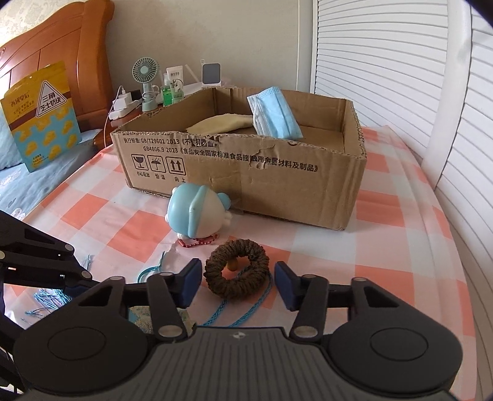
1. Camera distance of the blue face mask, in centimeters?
About 29.0 centimetres from the camera.
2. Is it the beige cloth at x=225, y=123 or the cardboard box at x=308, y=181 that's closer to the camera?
The cardboard box is closest.
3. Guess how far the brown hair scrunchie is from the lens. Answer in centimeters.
It's roughly 15.0 centimetres from the lens.
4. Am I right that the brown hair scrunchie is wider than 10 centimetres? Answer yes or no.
No.
